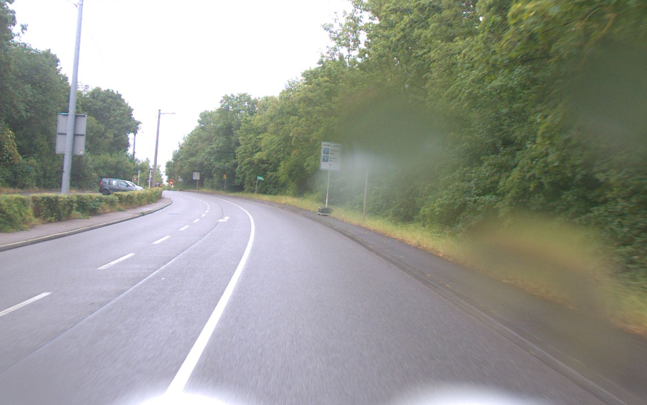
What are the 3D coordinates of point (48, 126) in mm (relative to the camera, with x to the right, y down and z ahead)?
(-30167, -7974, 72079)

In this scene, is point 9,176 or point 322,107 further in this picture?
point 9,176

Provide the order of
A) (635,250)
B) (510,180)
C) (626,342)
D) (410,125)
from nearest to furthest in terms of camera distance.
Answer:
(626,342), (635,250), (510,180), (410,125)

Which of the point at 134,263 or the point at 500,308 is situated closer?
the point at 500,308

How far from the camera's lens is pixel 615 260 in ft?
43.2

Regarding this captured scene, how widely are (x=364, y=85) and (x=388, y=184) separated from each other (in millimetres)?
5190

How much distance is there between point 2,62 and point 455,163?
42726 mm

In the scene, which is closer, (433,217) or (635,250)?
(635,250)

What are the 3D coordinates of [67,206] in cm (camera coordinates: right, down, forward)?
(-997, 16, 2569)

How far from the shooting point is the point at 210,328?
24.3 feet

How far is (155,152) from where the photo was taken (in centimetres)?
6487

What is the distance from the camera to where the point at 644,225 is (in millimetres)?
12497

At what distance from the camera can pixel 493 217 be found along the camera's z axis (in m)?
19.5

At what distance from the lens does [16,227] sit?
65.3ft

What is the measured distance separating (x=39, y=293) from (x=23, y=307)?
1.06 meters

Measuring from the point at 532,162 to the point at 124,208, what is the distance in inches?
1033

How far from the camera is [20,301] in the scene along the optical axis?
29.2 ft

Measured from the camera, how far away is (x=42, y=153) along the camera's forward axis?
70.4 metres

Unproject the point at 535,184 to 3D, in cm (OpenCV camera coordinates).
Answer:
(524, -42, 1639)

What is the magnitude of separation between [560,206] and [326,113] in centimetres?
3758

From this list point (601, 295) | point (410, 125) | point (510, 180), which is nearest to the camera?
point (601, 295)

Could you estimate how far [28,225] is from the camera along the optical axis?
21.4 metres

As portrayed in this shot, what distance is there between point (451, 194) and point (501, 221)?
292cm
